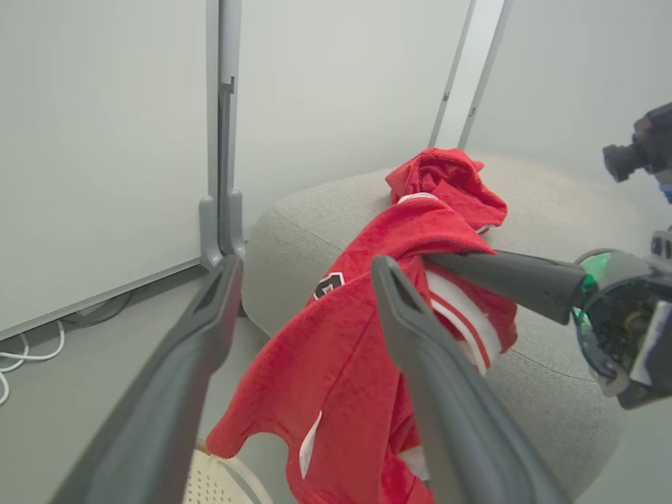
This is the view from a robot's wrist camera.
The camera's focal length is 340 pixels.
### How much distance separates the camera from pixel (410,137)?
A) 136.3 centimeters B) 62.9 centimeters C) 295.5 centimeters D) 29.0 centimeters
A

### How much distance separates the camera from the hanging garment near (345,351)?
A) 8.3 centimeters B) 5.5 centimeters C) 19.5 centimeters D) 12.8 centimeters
C

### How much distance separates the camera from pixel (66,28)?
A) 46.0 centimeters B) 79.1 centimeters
A

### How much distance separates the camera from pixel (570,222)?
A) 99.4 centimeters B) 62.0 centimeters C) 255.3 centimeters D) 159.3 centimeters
B

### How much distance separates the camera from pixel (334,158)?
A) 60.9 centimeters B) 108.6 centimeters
B

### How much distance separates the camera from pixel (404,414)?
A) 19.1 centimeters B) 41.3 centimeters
A

